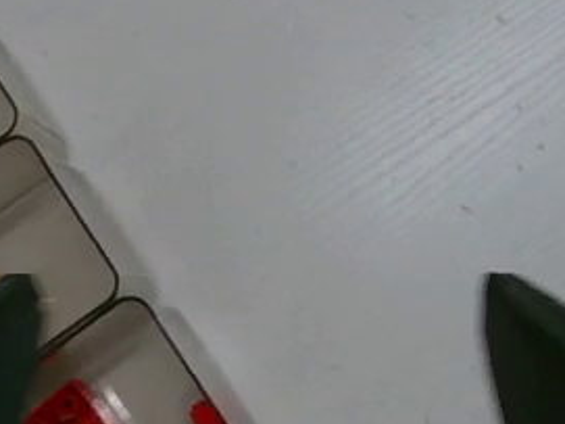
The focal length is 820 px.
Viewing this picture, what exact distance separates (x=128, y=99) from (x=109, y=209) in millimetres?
53

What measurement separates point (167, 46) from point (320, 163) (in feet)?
0.301

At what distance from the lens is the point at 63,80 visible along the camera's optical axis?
1.268 ft

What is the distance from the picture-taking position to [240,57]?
0.381 metres

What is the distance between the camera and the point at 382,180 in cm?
36.5

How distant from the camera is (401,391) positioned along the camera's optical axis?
1.146 ft

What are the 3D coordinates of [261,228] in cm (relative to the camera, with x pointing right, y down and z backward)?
(-0.9, 0.7, -36.6)

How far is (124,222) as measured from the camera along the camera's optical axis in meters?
0.372

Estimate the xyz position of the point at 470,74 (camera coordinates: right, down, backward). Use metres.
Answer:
(0.085, -0.063, -0.370)

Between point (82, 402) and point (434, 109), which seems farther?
point (434, 109)

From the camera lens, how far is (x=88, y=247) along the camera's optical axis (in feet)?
1.219

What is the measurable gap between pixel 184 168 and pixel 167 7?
7.9 centimetres

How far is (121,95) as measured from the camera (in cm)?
38.3

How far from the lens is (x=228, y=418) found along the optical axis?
353mm

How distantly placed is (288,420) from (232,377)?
0.101 ft

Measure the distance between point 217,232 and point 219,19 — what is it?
3.99 inches

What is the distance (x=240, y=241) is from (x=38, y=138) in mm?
98

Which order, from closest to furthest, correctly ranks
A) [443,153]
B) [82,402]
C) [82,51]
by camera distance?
[82,402]
[443,153]
[82,51]

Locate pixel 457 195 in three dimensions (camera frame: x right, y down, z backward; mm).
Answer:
(78, -7, -361)

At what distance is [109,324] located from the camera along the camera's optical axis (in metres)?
0.364

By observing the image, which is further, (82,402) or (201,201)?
(201,201)

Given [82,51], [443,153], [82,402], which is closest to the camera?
[82,402]

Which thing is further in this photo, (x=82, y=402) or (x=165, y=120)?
(x=165, y=120)
